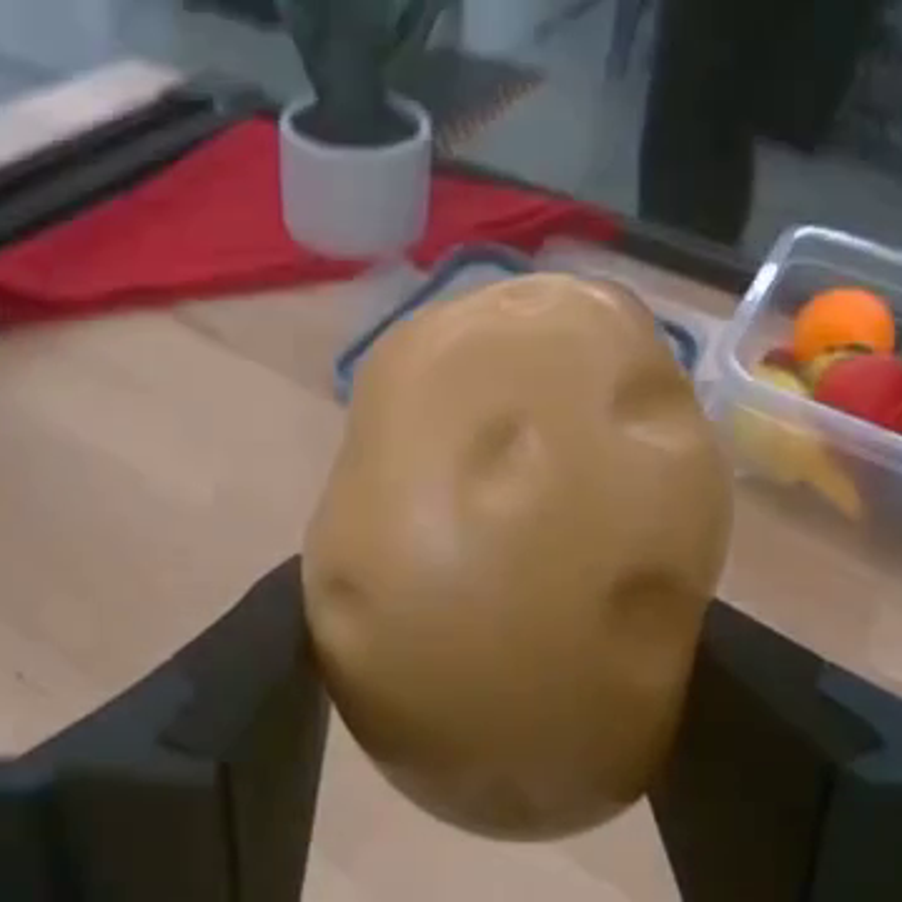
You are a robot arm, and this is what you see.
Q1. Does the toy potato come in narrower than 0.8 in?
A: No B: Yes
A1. A

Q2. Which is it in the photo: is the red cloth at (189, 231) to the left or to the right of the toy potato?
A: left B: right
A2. A

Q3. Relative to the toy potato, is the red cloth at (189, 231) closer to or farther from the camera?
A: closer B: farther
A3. B

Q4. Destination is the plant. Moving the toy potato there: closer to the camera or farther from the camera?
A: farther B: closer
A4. A

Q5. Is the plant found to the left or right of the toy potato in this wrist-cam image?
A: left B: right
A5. A

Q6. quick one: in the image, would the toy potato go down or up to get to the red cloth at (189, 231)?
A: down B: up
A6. B

